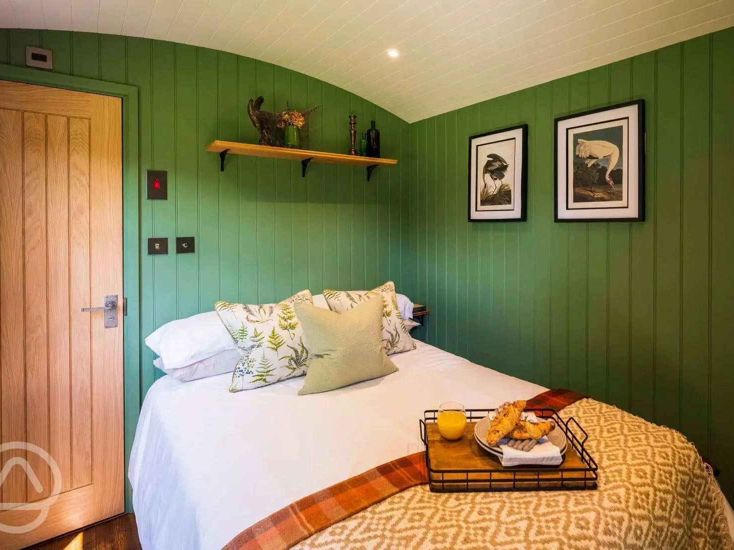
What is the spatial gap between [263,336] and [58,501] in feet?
4.42

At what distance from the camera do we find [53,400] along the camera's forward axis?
2178 millimetres

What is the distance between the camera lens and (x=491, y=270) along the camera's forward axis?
2860 millimetres

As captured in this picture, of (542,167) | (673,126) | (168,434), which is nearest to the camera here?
(168,434)

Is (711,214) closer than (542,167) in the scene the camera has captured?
Yes

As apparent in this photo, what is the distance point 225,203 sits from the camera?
2.60 m

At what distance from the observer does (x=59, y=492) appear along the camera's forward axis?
2.21 metres

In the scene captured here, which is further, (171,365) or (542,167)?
(542,167)

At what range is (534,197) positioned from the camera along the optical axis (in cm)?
260

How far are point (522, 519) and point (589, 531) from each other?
160mm

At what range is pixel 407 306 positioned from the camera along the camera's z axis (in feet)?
9.96

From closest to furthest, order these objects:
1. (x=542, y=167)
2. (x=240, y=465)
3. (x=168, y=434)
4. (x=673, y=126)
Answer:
(x=240, y=465)
(x=168, y=434)
(x=673, y=126)
(x=542, y=167)

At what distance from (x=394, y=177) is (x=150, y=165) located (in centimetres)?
166

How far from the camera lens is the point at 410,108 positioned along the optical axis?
3.17 metres

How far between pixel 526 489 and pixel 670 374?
50.6 inches

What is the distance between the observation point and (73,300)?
2.20 metres

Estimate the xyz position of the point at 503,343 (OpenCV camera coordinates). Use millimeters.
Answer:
(846, 426, 2820)

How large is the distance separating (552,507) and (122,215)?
226 cm

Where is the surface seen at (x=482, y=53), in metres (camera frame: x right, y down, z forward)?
(0.60, -1.15, 2.36)

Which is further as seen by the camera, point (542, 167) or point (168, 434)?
point (542, 167)

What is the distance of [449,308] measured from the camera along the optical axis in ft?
10.4

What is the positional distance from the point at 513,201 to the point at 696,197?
91 cm

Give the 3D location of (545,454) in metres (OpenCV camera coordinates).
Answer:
(0.51, 0.51, 1.29)
